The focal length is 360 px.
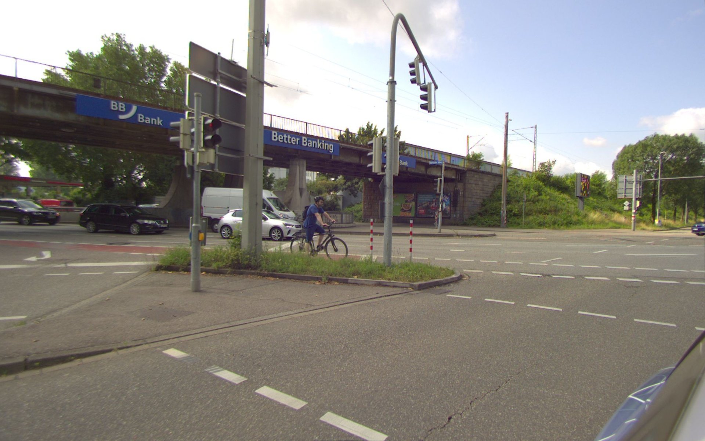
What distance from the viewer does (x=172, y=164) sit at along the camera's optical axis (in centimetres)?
640

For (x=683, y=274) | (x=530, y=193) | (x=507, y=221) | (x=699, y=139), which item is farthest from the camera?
(x=699, y=139)

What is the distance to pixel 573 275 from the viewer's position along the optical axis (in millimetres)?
8900

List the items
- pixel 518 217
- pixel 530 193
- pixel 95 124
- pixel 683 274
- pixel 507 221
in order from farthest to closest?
pixel 530 193, pixel 518 217, pixel 507 221, pixel 95 124, pixel 683 274

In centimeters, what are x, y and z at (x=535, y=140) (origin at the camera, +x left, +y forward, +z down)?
(-2725, 5289, -1061)

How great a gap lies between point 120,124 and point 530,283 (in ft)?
67.4

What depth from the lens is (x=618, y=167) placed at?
53887 millimetres

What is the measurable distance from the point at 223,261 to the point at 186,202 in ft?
76.0

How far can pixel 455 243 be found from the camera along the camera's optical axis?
16903 millimetres

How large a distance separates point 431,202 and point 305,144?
1997 cm

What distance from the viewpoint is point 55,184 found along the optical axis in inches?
2786

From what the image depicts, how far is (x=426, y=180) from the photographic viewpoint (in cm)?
4237

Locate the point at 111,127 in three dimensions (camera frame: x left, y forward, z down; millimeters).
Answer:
(12236, 18870, -4405)

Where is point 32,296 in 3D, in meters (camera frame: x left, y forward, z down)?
(5.54, 6.41, 1.35)

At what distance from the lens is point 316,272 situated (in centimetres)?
786

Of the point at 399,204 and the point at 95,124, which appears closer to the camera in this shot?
the point at 95,124

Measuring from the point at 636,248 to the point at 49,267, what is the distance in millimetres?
20301

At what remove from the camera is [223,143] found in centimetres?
873

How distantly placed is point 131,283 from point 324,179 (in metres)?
45.1

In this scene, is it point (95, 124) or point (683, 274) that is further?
point (95, 124)

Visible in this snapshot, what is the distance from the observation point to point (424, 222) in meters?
41.2

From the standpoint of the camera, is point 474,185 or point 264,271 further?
point 474,185

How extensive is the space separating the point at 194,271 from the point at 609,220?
4891 centimetres
